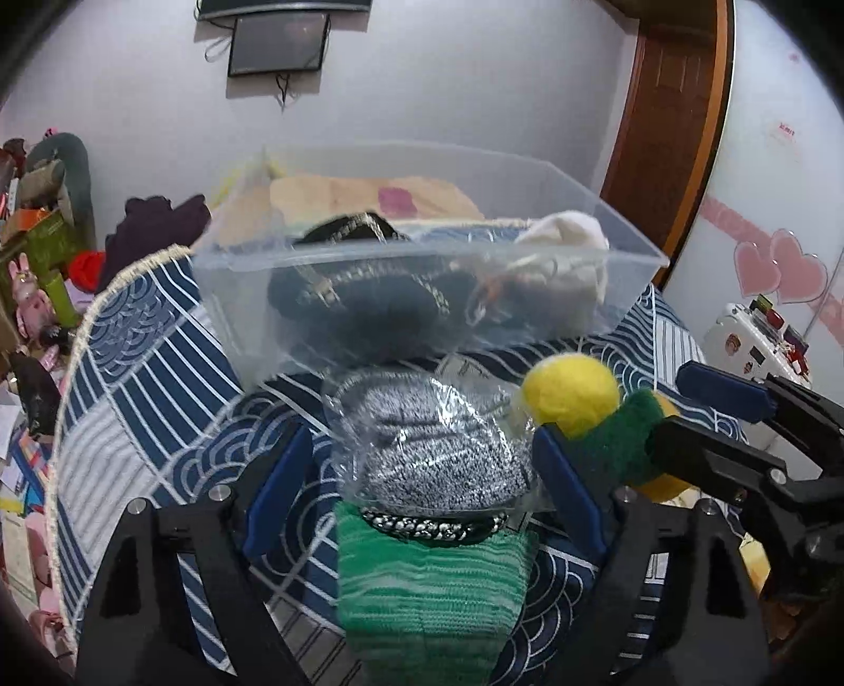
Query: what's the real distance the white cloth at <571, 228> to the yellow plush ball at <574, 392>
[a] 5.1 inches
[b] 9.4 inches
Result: a
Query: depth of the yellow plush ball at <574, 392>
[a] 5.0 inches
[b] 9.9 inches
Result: a
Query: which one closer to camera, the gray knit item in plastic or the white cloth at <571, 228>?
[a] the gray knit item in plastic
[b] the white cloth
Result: a
